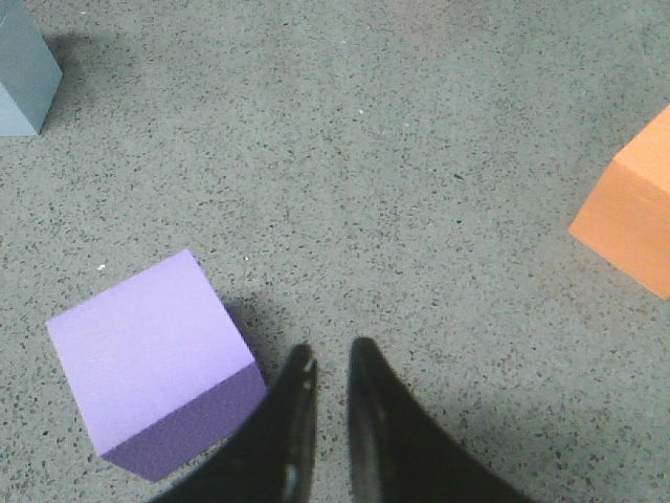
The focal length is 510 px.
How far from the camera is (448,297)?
271 millimetres

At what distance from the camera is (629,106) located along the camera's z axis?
1.133 ft

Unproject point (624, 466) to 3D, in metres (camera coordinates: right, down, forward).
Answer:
(0.128, 0.099, 0.227)

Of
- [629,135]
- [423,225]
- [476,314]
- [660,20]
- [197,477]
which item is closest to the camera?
[197,477]

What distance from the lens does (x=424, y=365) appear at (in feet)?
0.83

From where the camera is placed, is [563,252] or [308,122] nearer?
[563,252]

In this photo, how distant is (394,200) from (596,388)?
0.14 m

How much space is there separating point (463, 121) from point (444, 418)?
193 millimetres

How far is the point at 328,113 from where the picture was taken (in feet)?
1.13

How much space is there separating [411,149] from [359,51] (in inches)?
3.93

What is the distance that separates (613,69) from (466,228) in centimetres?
18.1

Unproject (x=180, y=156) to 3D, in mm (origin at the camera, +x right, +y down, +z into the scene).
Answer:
(-95, -52, 327)

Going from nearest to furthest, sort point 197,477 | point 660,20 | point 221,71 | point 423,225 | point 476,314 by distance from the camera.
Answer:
point 197,477 < point 476,314 < point 423,225 < point 221,71 < point 660,20

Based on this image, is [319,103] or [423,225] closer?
[423,225]

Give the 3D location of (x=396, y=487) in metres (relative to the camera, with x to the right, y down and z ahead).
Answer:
(0.008, 0.031, 0.064)

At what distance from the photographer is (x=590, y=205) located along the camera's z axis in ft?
0.88

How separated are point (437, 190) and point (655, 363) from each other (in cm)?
14.2

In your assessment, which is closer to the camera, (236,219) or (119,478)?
(119,478)

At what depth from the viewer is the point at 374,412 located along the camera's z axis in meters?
0.08

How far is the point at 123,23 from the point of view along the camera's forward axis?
1.315 feet

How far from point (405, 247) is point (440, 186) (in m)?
0.05

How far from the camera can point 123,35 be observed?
15.49 inches

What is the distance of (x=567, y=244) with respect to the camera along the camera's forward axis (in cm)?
28.8
